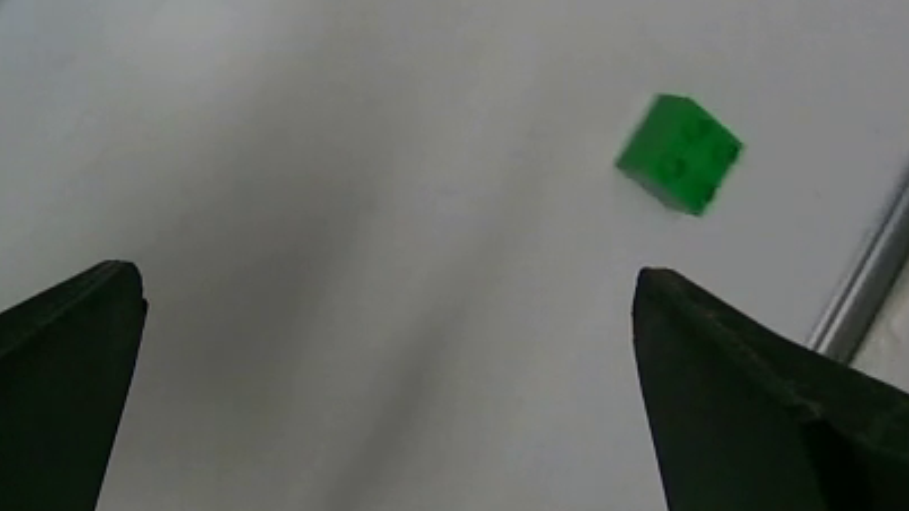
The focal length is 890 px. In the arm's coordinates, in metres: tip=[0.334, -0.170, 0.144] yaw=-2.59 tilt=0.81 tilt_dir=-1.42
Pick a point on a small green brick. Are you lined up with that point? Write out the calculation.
Small green brick: pixel (679, 152)
Spot straight below the gripper: (237, 177)
Error right in the picture ≈ 0.150 m
Error up in the picture ≈ 0.003 m
Picture right, in the arm's axes = (cos(yaw), sin(yaw)) = (cos(-2.59), sin(-2.59)) = (-0.852, -0.524)
Picture up, in the arm's axes = (-sin(yaw), cos(yaw)) = (0.524, -0.852)
Move = error right × picture right + error up × picture up = 0.150 × (-0.852, -0.524) + 0.003 × (0.524, -0.852) = (-0.126, -0.081) m
New position = tip + move = (0.334, -0.170) + (-0.126, -0.081) = (0.208, -0.251) m
Distance to move = √((-0.126)² + (-0.081)²) = 0.150 m
Lined up (within 0.02 m)? 0.150 ≥ 0.02, so no
